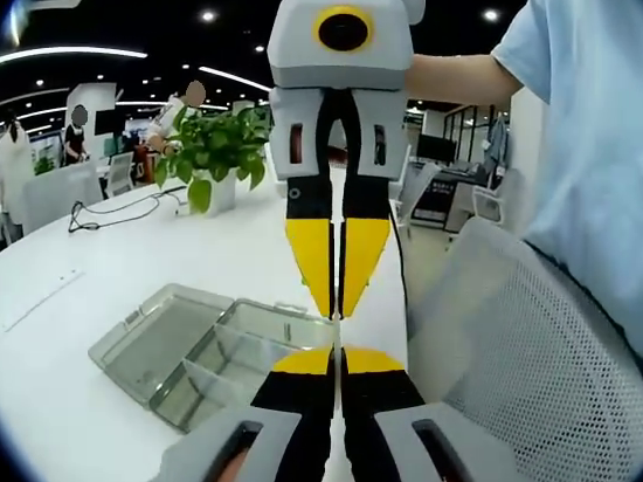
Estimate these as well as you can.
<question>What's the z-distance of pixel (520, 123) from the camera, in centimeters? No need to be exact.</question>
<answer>I'd say 169 centimeters.</answer>
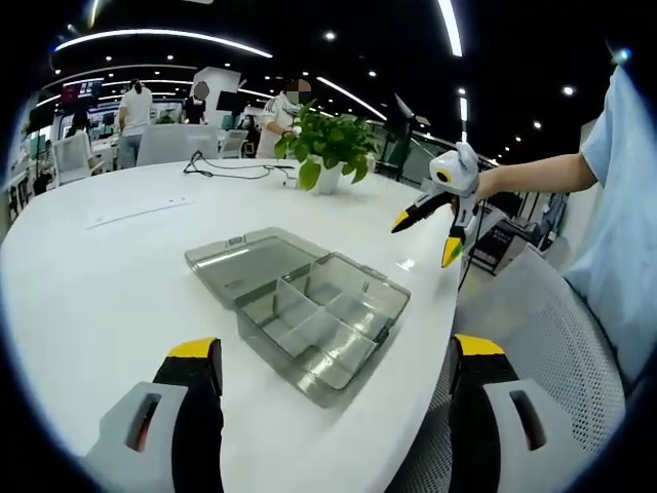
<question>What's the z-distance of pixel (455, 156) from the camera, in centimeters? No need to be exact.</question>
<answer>I'd say 29 centimeters.</answer>
